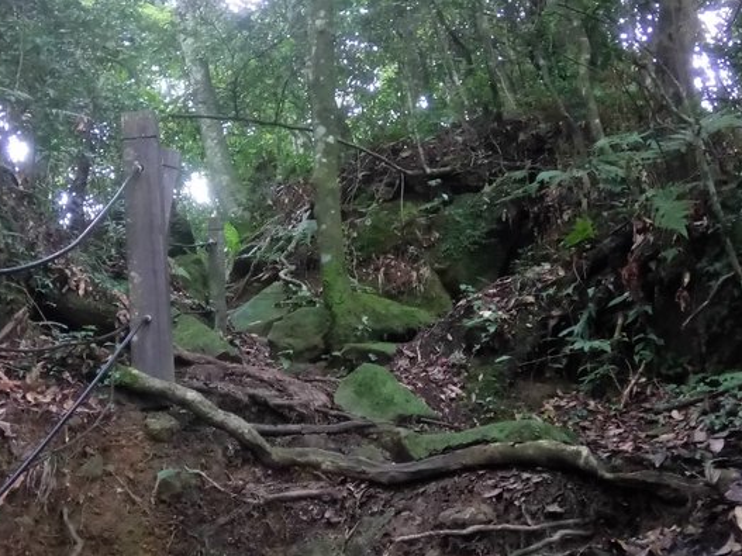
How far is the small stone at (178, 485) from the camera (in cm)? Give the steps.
Edge pixels: (155, 484), (201, 484)
Actual size ≈ 25.8 cm
Size in pixels = 201 − 155 = 46 px
Focal length ≈ 980 px
Depth = focal length × actual size ÷ size in pixels = 980 × 25.8 ÷ 46 = 549.7 cm
